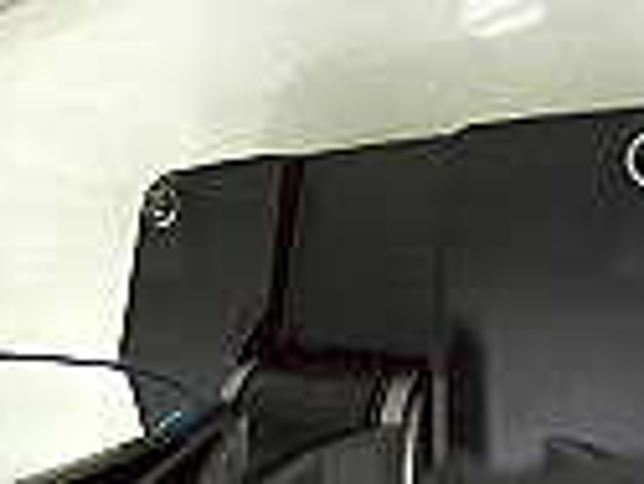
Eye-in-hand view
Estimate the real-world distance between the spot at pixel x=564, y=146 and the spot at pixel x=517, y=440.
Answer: Around 10.1 inches
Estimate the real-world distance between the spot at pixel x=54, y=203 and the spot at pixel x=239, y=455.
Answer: Around 47.4 inches
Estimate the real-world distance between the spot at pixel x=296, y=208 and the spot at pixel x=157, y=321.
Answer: Around 9.0 inches
